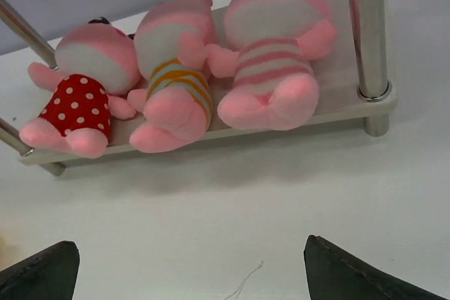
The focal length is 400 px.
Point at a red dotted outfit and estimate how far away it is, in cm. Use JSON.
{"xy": [78, 104], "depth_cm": 45.7}
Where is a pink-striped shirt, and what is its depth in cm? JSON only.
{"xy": [267, 61], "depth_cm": 35.9}
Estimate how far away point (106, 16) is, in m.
0.744
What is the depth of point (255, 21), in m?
0.374
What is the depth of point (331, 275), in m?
0.117
